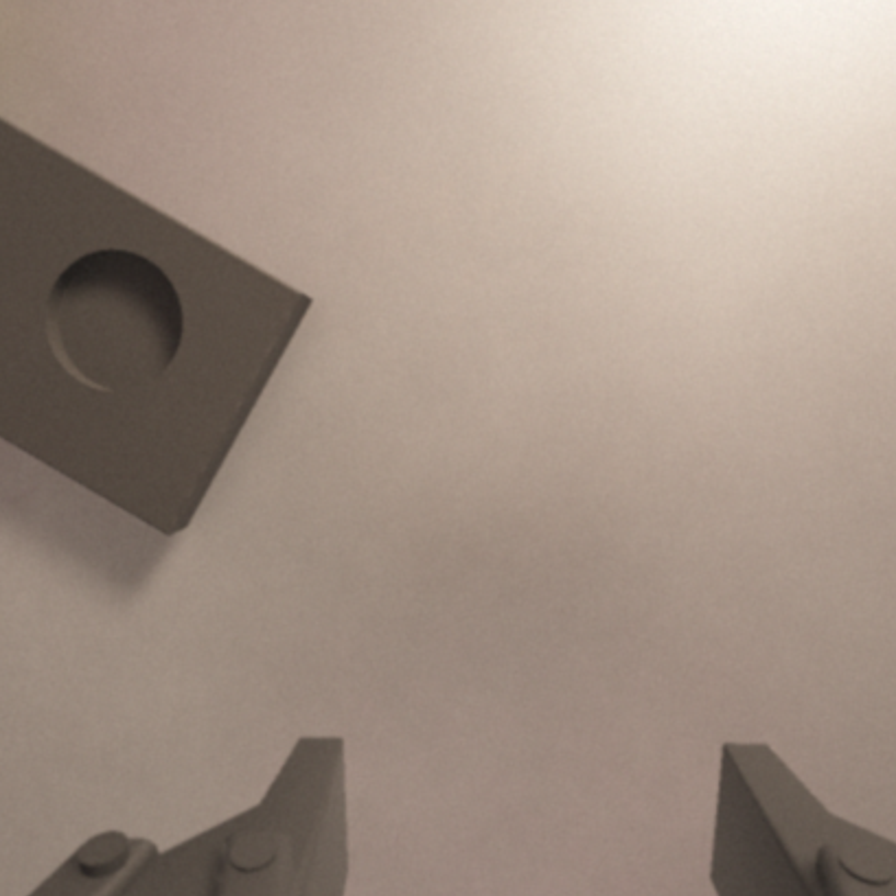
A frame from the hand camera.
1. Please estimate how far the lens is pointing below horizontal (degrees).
86
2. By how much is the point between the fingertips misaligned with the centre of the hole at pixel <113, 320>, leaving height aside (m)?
0.10
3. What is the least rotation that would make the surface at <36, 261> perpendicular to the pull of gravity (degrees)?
0
